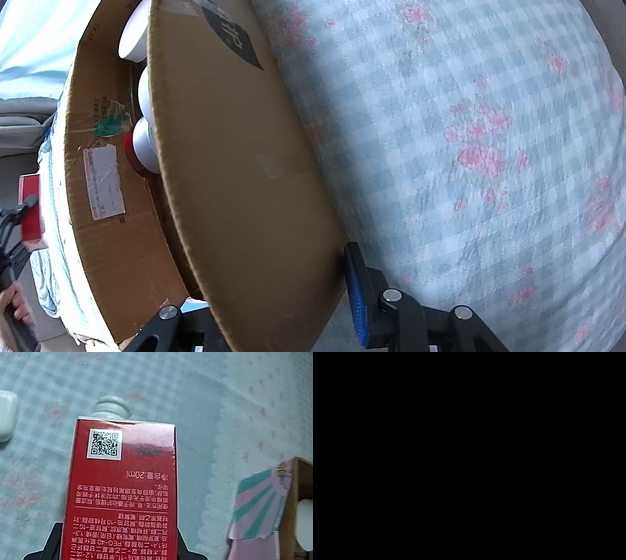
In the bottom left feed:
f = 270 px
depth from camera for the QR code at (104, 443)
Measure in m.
It's roughly 0.095 m from the lens.
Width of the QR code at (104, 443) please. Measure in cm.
1.2 cm or so.
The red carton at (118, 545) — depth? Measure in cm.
8.7 cm from the camera.
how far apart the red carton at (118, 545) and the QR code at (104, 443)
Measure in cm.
Approximately 3.5 cm.
